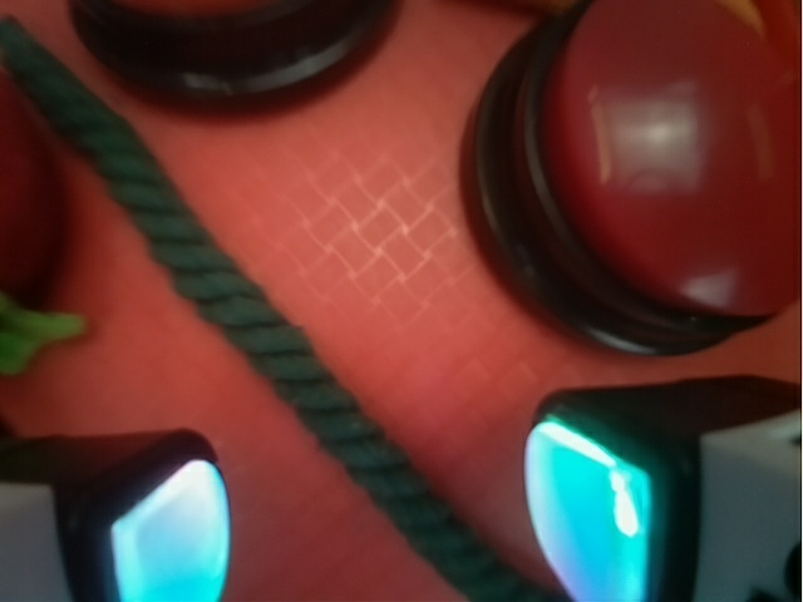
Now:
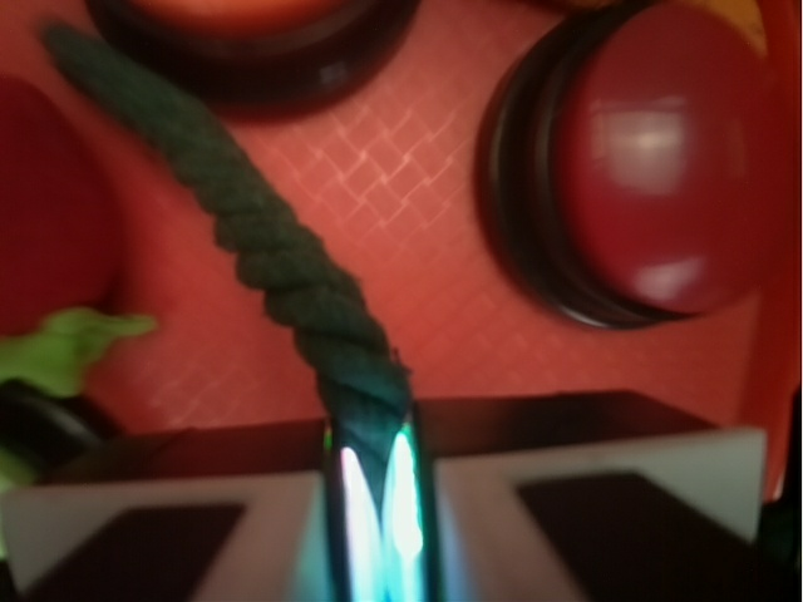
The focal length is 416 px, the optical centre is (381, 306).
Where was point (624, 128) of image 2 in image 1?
[629, 116]
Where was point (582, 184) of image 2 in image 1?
[584, 181]
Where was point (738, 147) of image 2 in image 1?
[766, 143]
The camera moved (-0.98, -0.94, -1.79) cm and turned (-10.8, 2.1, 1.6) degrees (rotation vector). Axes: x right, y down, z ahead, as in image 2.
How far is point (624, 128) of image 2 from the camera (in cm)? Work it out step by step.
Same point in image 1: (629, 116)
Lens distortion: too large to triangulate
Depth by eye ≈ 7.7 cm
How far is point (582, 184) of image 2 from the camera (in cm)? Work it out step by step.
Same point in image 1: (584, 181)
Lens distortion: small
Without the rotation = (584, 181) rotated by (10.8, -2.1, -1.6) degrees = (576, 86)
Parallax in y = 86 - 184 = -98 px
Pixels from centre = 86 - 306 = -220 px
Depth = (focal length · move down - pixels from centre · move ahead) / parallax = (416 · (-0.94) - (-220) · (-1.79)) / (-98) = (-391.04 - 393.8) / (-98) = -784.84 / (-98) = 8.0 cm
